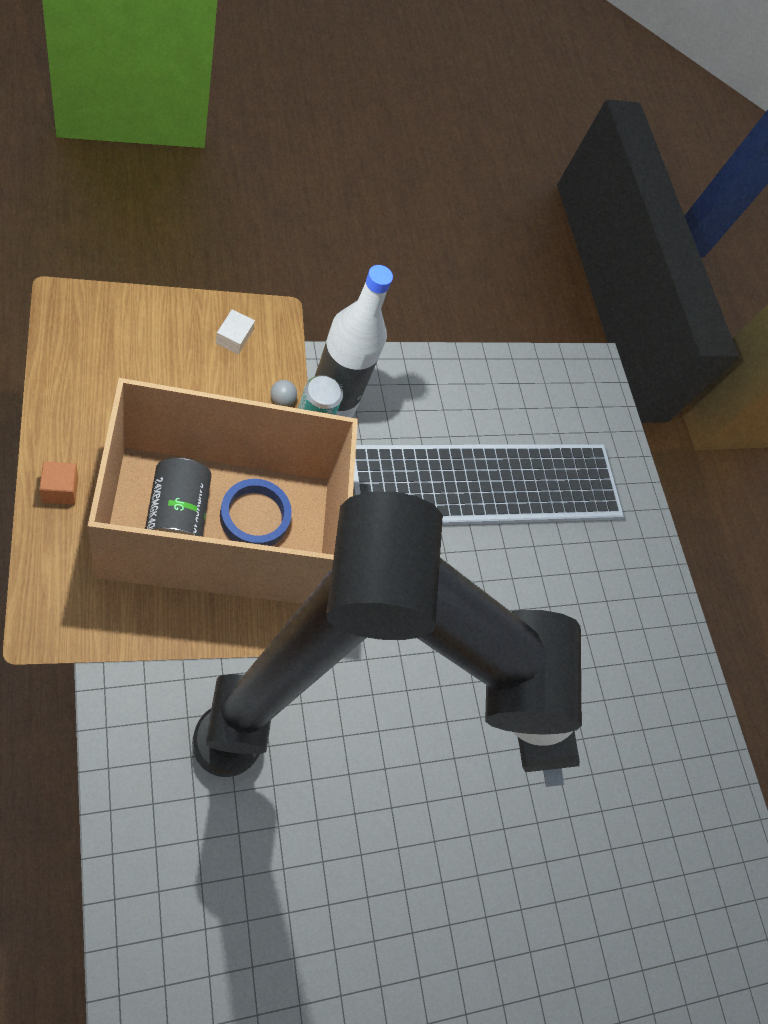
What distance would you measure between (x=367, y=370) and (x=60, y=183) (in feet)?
4.989

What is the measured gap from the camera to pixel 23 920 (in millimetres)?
1560

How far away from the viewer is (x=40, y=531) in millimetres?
1115

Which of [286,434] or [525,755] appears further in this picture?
[286,434]

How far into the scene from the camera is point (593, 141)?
2531mm

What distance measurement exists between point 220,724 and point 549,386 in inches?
32.71

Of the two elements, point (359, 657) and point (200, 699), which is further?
point (359, 657)

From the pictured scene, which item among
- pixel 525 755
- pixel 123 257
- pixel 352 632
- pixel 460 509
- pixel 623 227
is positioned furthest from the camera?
pixel 623 227

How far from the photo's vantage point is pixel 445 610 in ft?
1.695

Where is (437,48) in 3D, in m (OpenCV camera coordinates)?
(0.180, -1.562, 2.883)

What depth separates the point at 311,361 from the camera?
1336 mm

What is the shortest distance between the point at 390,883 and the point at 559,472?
0.656 m

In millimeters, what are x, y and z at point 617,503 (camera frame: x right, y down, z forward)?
(370, -13, 1355)

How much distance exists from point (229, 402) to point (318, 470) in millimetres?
198

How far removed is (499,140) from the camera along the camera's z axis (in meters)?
2.771

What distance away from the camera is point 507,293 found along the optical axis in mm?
2502

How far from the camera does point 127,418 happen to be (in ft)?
3.674
